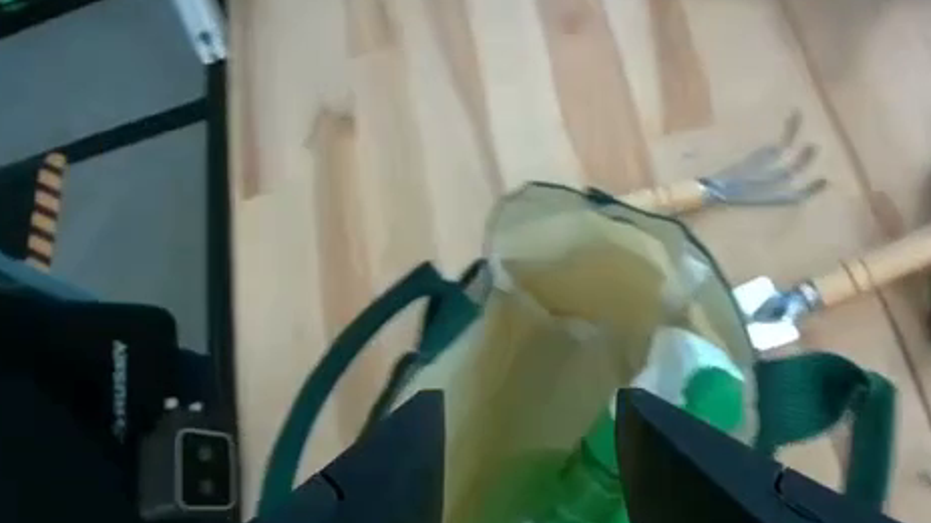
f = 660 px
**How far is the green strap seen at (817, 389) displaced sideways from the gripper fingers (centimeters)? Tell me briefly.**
9 centimetres right to line up with the green strap seen at (817, 389).

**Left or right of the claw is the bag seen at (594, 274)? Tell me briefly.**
right

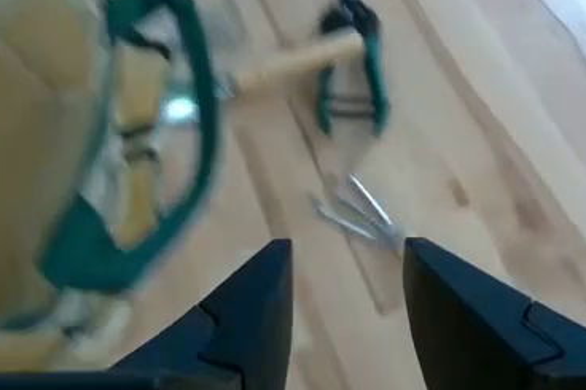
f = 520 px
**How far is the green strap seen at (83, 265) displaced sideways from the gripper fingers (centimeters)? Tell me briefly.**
8 centimetres left to line up with the green strap seen at (83, 265).

